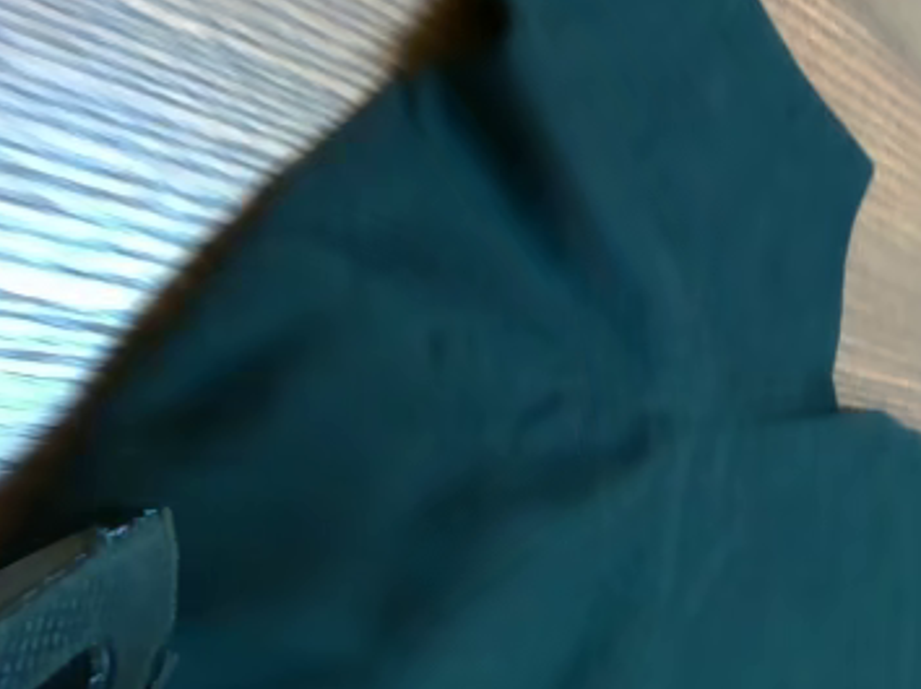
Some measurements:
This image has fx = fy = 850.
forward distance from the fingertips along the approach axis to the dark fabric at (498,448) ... 2.2 inches.
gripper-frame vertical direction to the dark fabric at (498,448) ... Down.
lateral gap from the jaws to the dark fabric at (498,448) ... 0.6 inches left.
